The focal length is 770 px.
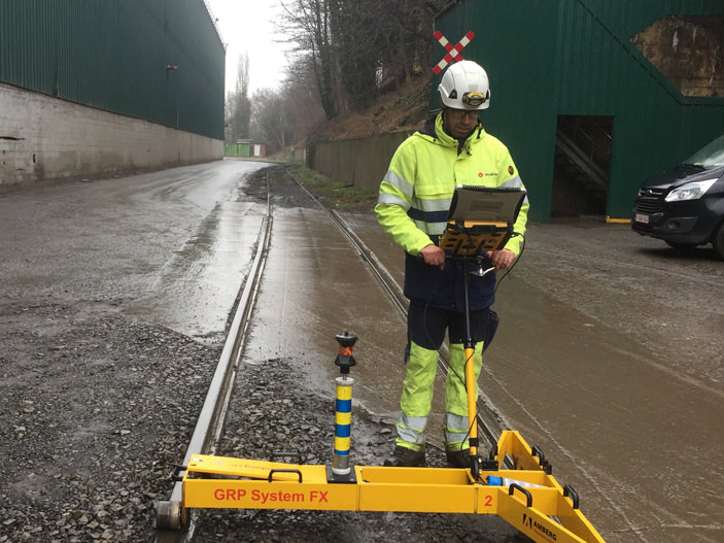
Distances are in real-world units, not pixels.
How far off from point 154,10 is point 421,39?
19.3m

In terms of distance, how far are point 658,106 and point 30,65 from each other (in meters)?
17.5

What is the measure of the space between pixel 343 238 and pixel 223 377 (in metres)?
8.47

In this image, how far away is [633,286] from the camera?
984cm

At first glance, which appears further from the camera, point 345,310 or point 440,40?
point 440,40

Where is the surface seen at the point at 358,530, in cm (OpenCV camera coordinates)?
(-2, 116, 347)

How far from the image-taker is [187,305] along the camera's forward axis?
7.75 metres

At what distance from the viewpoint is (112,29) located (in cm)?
3358

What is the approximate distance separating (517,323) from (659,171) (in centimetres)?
1155

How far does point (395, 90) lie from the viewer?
3776 cm

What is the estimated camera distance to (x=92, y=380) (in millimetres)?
5215

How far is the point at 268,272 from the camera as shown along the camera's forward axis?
9.88 m

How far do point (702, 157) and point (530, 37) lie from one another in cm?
588

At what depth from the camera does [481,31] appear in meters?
18.7

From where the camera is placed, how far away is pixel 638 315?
8.14 metres

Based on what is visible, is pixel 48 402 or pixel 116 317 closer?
pixel 48 402

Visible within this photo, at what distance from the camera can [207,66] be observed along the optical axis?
7035 centimetres

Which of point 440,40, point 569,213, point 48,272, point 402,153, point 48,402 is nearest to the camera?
point 402,153

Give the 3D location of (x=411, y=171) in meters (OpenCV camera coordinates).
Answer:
(0.24, -0.50, 3.87)

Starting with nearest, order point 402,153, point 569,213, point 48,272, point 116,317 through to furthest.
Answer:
point 402,153 < point 116,317 < point 48,272 < point 569,213

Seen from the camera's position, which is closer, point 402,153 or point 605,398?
point 402,153

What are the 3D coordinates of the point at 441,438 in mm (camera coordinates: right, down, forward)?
(460, 976, 4553)

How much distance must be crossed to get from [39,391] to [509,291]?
18.9 feet
